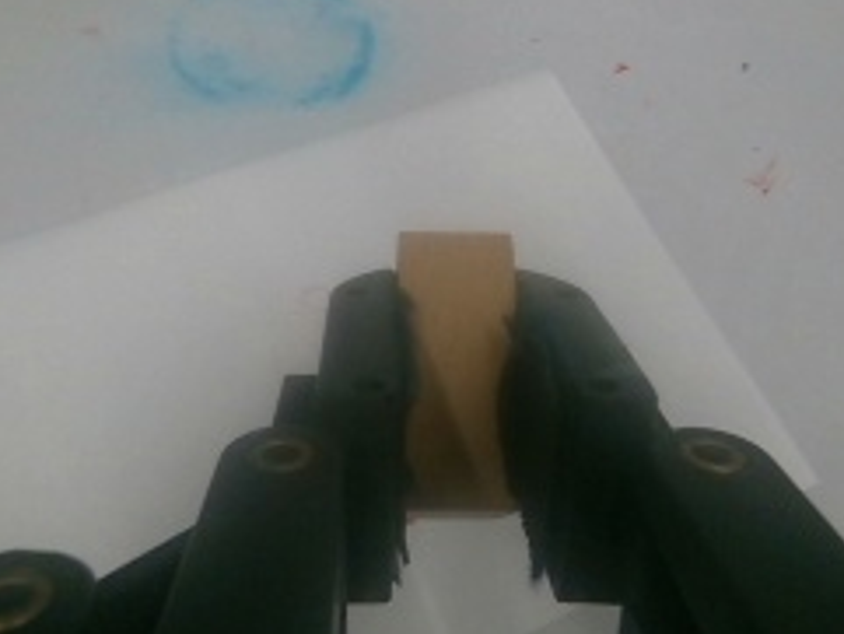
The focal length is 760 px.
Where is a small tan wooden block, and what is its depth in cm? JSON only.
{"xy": [457, 355], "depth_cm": 10.2}
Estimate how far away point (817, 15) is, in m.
0.199
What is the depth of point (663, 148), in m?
0.177
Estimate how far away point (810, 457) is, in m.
0.149
